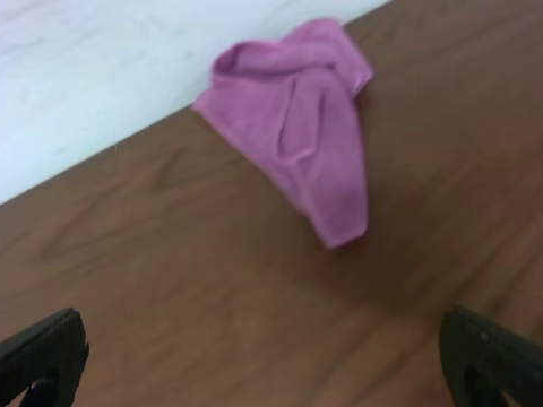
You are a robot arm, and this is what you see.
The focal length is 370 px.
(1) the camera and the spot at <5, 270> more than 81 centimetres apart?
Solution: No
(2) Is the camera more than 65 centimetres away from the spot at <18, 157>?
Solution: No
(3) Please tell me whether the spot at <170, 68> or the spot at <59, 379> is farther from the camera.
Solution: The spot at <170, 68>
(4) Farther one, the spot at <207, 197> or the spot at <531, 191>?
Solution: The spot at <207, 197>
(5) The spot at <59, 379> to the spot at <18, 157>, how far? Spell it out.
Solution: Forty-one centimetres
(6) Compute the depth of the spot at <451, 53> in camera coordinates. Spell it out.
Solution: Thirty-five centimetres
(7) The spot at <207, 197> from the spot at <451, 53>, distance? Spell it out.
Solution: Twenty-seven centimetres
